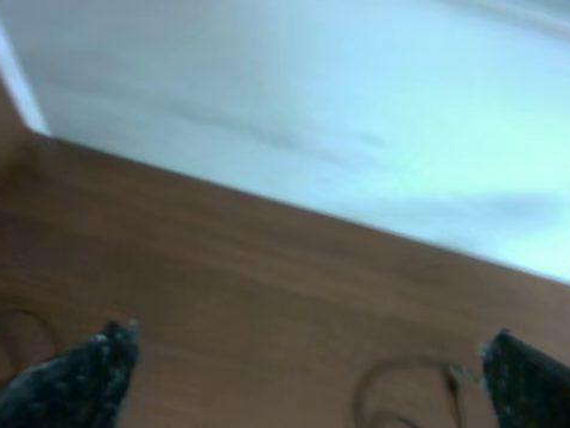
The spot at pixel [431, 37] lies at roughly 40 centimeters from the camera.
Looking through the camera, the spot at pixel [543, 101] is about 42 centimeters away.
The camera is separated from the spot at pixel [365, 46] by 43 centimeters.
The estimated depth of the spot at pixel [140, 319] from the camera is 50 centimeters.
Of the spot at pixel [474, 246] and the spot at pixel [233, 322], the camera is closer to the spot at pixel [233, 322].
